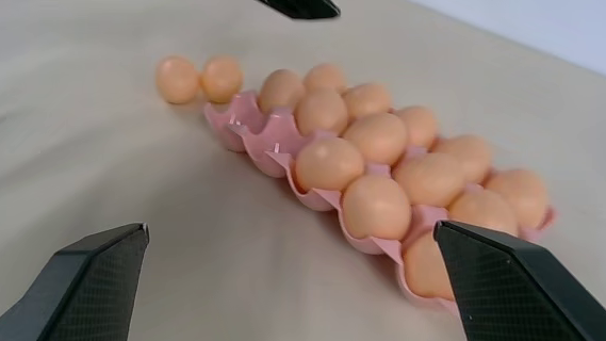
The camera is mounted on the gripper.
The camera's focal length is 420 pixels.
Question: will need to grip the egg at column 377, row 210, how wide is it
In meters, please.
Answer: I'd estimate 0.041 m.

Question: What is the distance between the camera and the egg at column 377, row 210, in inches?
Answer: 9.6 in from the camera.

